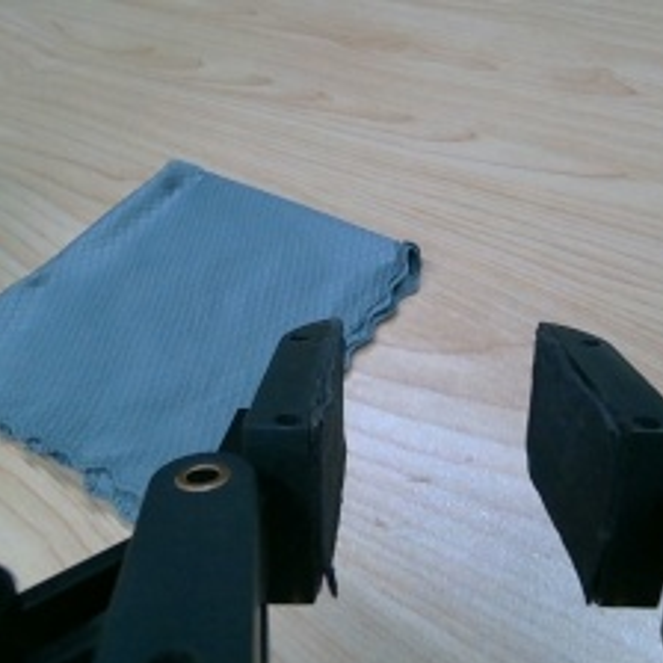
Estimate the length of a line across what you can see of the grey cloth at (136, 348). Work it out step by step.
Physical size ≈ 12.7 cm
Edge pixels: (15, 440), (314, 213)
Apparent size = √((314 - 15)² + (440 - 213)²) = 375 px
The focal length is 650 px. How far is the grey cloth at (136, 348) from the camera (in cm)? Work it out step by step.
Depth = focal length × physical size / apparent size = 650 × 12.7 / 375 = 22.0 cm
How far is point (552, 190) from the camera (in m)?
0.244
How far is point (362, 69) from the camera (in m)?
0.323
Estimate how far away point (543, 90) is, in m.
0.294
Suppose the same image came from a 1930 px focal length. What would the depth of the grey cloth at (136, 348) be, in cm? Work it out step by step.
Depth = focal length × physical size / apparent size = 1930 × 12.7 / 375 = 65.4 cm
